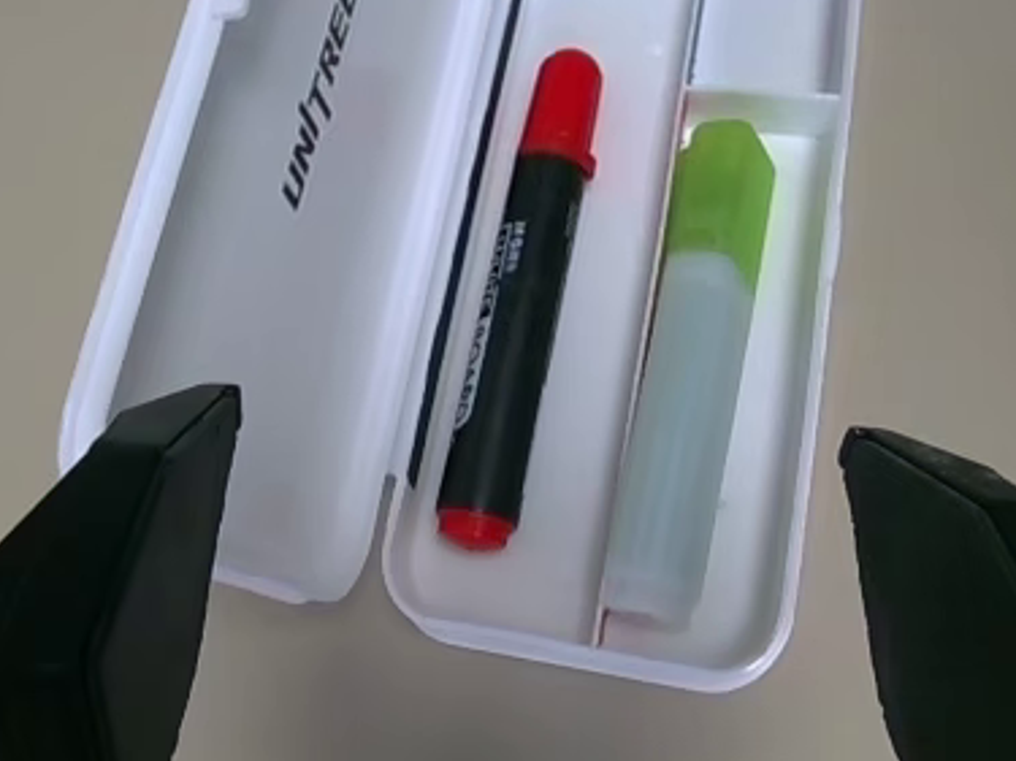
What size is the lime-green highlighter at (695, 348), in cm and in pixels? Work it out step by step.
Physical size ~ 11.5 cm
Opposite edges: (647, 617), (736, 119)
Size in pixels = sqrt((736 - 647)**2 + (617 - 119)**2) = 506 px
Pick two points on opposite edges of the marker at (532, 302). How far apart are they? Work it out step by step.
Physical size ~ 1.8 cm
Opposite edges: (484, 292), (560, 308)
Size in pixels = sqrt((560 - 484)**2 + (308 - 292)**2) = 78 px
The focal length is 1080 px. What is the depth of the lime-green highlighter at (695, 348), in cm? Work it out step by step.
Distance = focal length * physical size / size in pixels = 1080 * 11.5 / 506 = 24.5 cm
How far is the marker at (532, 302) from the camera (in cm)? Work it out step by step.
Distance = focal length * physical size / size in pixels = 1080 * 1.8 / 78 = 24.9 cm
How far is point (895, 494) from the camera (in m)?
0.11
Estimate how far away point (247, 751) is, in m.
0.23
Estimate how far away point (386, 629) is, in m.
0.24
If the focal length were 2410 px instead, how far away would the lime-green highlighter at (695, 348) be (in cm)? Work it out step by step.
Distance = focal length * physical size / size in pixels = 2410 * 11.5 / 506 = 54.8 cm
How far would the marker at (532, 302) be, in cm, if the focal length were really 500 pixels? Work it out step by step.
Distance = focal length * physical size / size in pixels = 500 * 1.8 / 78 = 11.5 cm
